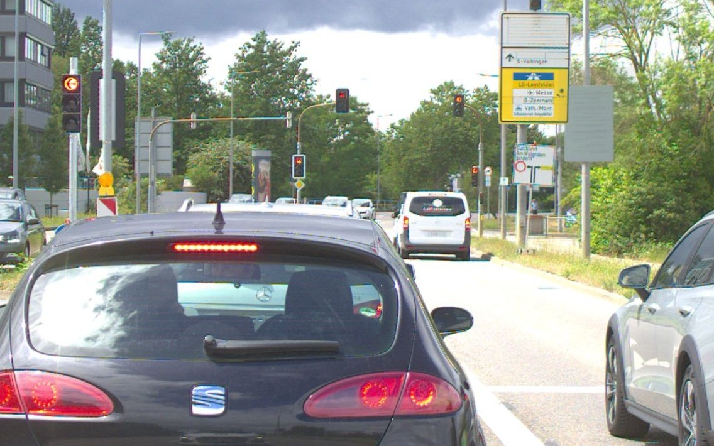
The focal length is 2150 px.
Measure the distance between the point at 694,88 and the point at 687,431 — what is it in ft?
226

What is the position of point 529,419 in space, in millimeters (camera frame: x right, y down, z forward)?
(1211, 1370, 15158)

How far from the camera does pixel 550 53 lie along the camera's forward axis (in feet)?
222

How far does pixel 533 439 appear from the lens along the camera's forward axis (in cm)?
1381

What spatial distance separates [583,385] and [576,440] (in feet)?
13.8

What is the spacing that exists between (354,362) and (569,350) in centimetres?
1514

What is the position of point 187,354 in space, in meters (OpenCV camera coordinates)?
(-0.54, 0.42, 6.83)

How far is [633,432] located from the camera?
13780mm

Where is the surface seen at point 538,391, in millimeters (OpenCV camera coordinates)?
(1452, 1342, 17294)

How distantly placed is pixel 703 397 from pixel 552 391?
614 cm

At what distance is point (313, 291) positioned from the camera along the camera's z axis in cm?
654

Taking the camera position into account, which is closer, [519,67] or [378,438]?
[378,438]

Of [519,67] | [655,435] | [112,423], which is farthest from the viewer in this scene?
[519,67]

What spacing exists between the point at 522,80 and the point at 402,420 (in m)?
61.6

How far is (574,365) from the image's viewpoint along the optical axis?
2012cm

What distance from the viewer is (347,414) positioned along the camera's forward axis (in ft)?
21.0

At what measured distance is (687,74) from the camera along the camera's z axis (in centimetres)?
7926

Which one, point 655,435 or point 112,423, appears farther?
point 655,435

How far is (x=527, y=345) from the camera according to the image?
2281 cm

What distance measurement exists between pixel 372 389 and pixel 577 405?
10072mm

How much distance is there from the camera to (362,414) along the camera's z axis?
6409 millimetres

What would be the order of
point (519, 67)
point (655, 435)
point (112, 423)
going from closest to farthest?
point (112, 423)
point (655, 435)
point (519, 67)
